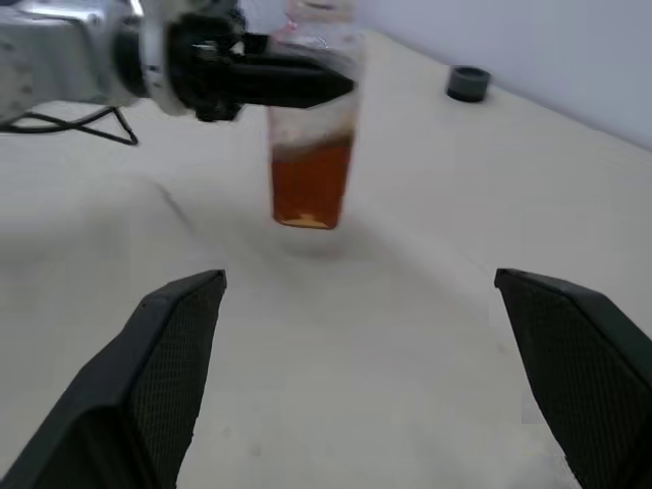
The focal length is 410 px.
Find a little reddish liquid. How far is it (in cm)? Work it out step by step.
Pixel: (318, 168)
Edges: (272, 181), (346, 181)
Size in the image = 346 − 272 = 74 px
Real size ≈ 5.3 cm
Distance = focal length × real size / size in the image = 410 × 5.3 / 74 = 29.4 cm
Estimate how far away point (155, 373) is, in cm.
6.3
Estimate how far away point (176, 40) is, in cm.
22.0
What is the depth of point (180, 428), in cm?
7.1
